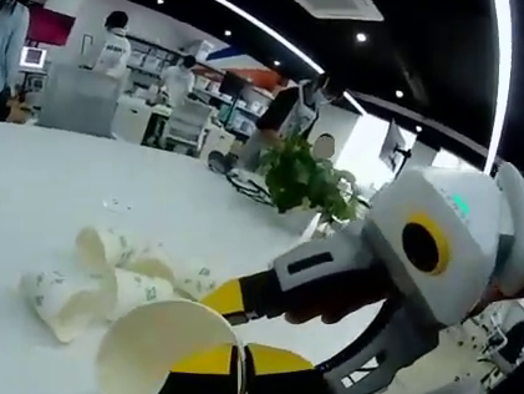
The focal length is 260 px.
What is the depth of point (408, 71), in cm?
302.3
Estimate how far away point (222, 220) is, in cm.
76.0
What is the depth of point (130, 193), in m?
0.651
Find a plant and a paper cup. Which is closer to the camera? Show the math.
Plant: pixel (301, 181), depth ≈ 79.8 cm
Paper cup: pixel (163, 333), depth ≈ 11.6 cm
Compare the depths: 11.6 < 79.8
Closer to the camera: paper cup
